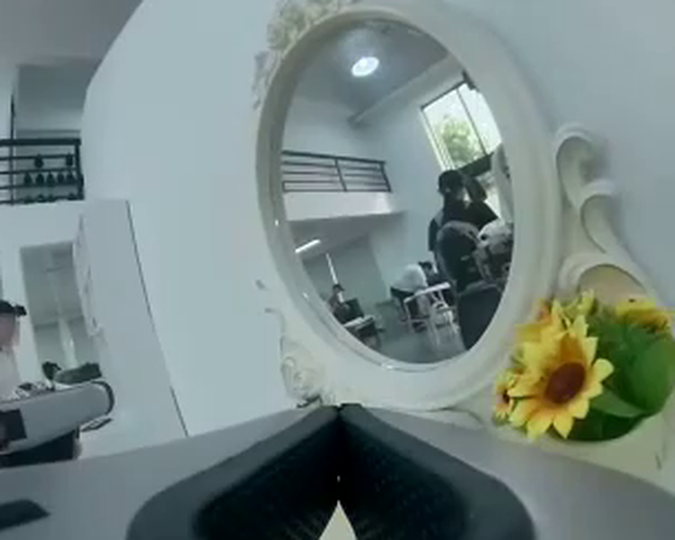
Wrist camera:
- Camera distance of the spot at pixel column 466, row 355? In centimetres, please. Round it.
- 40cm.
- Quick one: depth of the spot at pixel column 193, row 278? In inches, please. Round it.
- 42in.
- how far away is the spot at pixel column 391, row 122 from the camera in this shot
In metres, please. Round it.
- 0.47m.
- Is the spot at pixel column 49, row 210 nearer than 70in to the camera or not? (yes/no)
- No.
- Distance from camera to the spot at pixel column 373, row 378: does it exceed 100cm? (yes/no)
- No.
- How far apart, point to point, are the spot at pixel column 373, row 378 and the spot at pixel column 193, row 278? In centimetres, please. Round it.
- 77cm.
